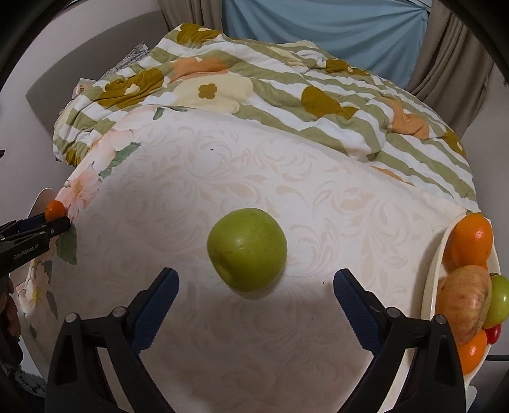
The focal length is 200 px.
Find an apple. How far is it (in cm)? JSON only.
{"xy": [247, 249], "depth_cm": 10.3}
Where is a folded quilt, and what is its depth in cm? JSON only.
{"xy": [286, 105], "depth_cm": 50.5}
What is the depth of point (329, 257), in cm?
14.6
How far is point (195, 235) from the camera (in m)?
0.157
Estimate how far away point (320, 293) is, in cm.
13.5
